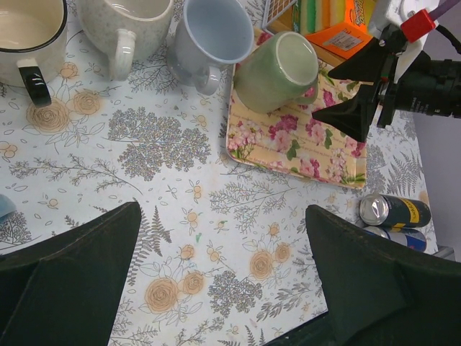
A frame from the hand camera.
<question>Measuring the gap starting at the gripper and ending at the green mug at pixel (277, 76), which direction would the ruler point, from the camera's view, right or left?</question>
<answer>right</answer>
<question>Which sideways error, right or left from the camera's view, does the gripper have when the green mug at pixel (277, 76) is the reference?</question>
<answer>left</answer>
